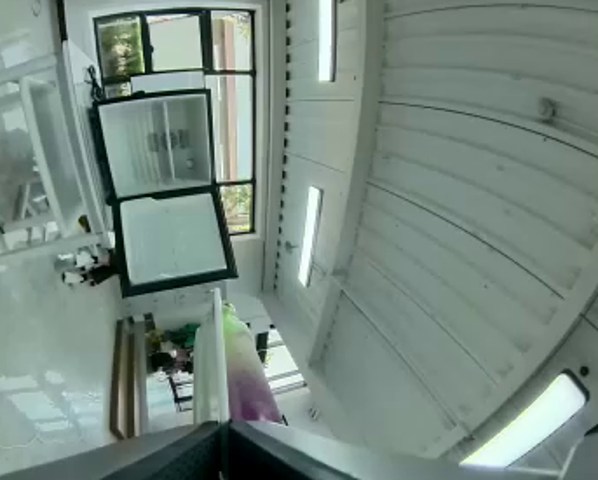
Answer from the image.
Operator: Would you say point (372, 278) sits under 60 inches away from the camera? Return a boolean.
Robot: false
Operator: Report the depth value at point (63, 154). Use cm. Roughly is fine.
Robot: approx. 92 centimetres
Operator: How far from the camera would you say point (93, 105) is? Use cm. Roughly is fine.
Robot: approx. 79 centimetres
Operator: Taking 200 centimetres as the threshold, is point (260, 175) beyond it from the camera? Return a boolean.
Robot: true
